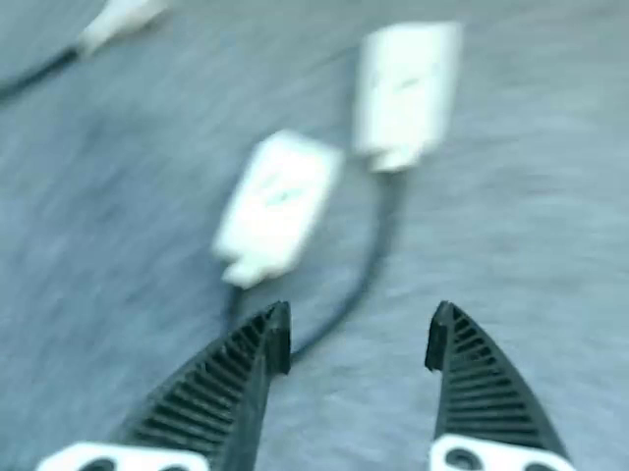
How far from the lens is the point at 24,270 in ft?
0.578

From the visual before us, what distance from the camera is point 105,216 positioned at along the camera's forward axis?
0.599 ft

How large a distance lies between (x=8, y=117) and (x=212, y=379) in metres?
0.170

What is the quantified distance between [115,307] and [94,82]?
10.5 centimetres

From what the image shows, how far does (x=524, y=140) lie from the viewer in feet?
0.649

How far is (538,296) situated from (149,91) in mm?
190

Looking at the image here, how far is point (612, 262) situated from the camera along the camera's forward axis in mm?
187

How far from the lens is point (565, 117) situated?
20.3 cm

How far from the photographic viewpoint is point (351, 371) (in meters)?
0.168

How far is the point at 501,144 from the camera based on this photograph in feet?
0.645

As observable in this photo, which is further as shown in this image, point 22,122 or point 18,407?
point 22,122

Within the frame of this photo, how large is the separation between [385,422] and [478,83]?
153 millimetres

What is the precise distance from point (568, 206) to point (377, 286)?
9.1 centimetres

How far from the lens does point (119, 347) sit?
170 mm

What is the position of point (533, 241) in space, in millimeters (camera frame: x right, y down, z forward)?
(86, 2, 185)

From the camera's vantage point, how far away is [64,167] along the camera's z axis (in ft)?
0.616

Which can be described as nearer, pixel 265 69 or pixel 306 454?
pixel 306 454

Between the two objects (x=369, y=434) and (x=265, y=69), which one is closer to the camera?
(x=369, y=434)

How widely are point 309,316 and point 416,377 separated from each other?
0.153ft

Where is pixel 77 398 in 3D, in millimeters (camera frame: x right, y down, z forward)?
(-93, 61, 165)

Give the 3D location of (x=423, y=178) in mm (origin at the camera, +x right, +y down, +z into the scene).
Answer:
(41, -25, 190)
